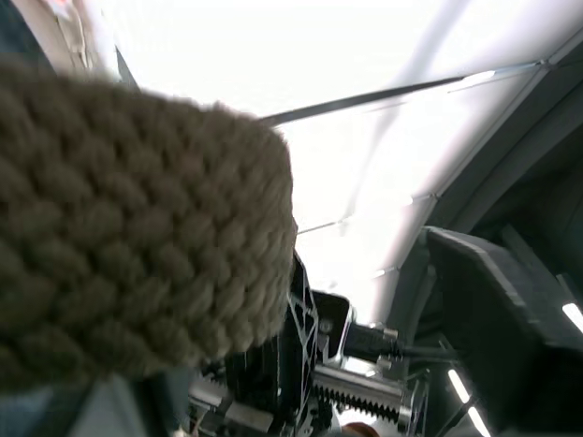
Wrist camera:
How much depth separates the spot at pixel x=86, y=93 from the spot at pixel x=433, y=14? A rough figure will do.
116 cm.
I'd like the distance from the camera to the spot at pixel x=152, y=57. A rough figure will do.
100 cm.
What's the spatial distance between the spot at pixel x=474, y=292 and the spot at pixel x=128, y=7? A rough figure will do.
100 cm.
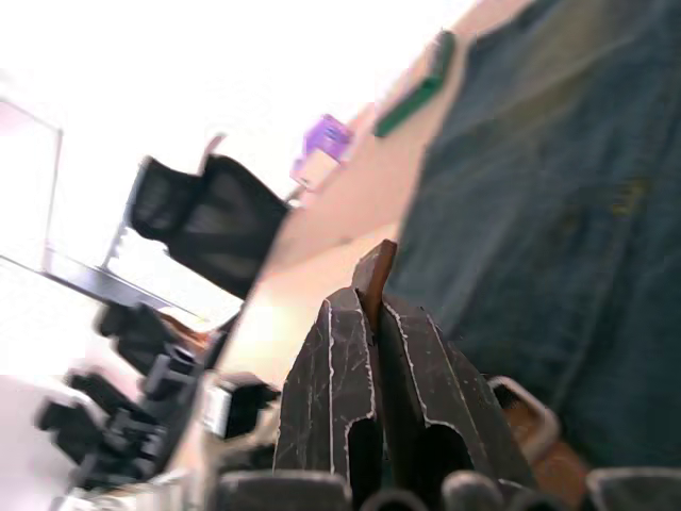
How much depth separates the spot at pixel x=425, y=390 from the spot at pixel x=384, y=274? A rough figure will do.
3 cm.
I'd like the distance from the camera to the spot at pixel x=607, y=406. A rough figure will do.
17 cm.
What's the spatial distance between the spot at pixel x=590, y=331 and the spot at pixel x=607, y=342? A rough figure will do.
1 cm.
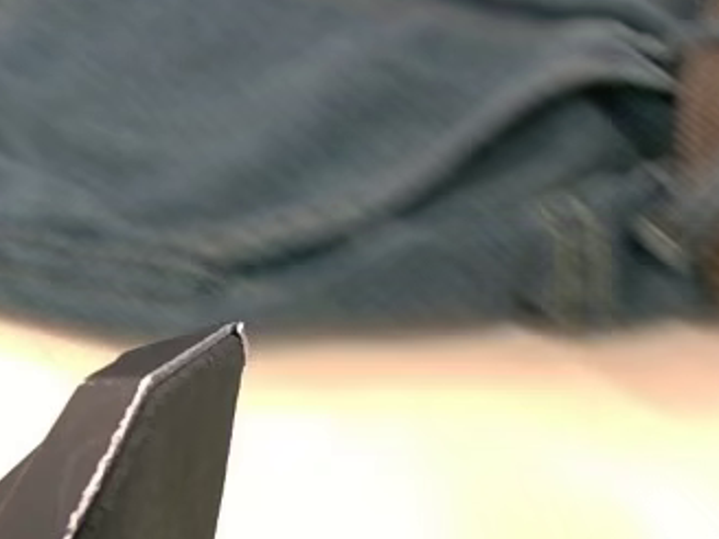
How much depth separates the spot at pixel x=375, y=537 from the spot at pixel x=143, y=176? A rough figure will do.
7 cm.
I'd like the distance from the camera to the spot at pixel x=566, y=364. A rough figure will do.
17 cm.
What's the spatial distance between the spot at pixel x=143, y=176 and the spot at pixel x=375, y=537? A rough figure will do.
11 cm.
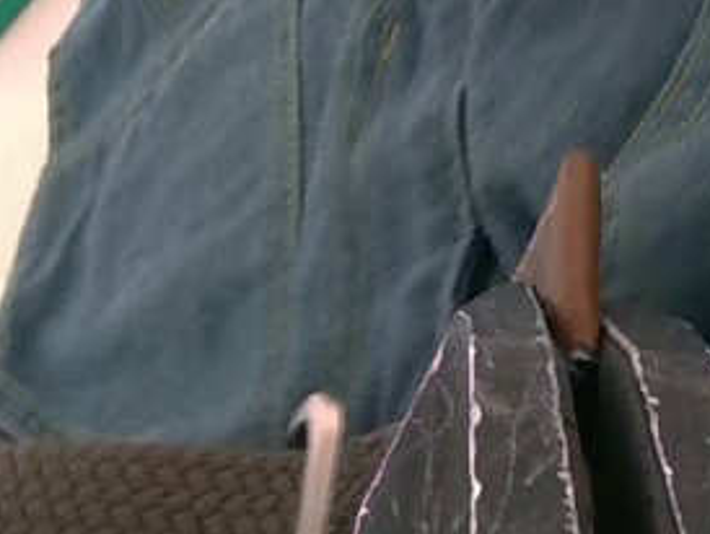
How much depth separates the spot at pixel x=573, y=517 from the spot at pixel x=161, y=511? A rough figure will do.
7 cm.
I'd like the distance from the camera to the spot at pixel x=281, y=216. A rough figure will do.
25 cm.
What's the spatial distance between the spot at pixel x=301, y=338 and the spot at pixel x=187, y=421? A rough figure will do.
5 cm.
